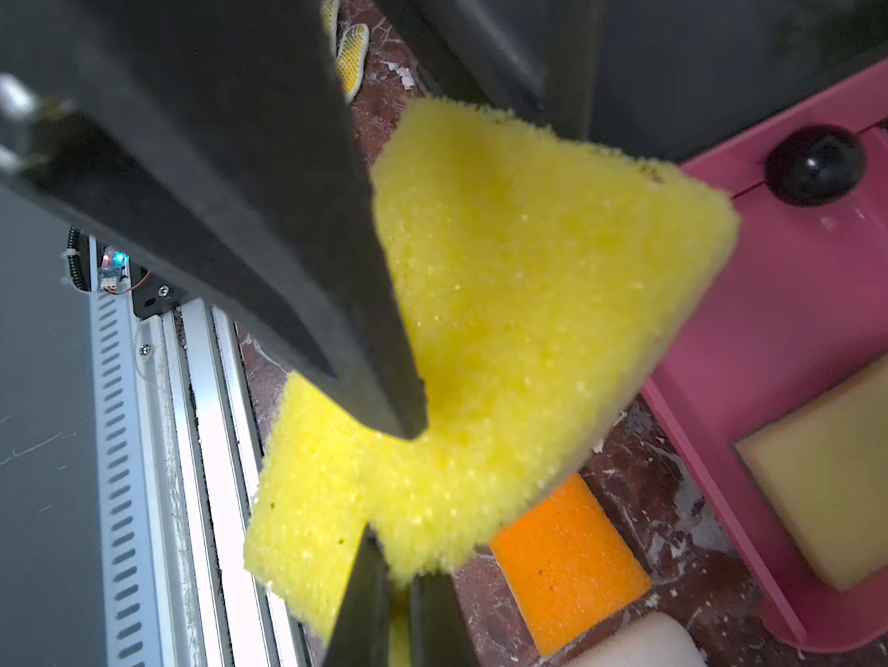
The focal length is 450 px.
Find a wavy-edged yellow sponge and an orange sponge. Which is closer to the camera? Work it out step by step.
Wavy-edged yellow sponge: at (559, 250), depth ≈ 7.7 cm
Orange sponge: at (572, 570), depth ≈ 25.3 cm
Depths: 7.7 < 25.3
Closer: wavy-edged yellow sponge
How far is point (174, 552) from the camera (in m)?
0.32
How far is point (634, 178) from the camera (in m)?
0.07
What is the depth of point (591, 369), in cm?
7.1
